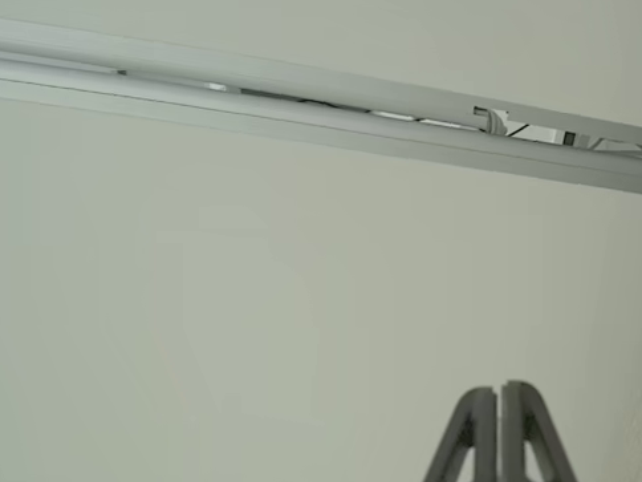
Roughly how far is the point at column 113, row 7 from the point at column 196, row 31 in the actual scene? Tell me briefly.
My estimate is 0.083 metres.
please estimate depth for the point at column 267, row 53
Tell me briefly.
0.734 metres, roughly.
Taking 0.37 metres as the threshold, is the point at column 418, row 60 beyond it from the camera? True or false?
True
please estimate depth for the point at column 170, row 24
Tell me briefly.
Roughly 0.749 metres.
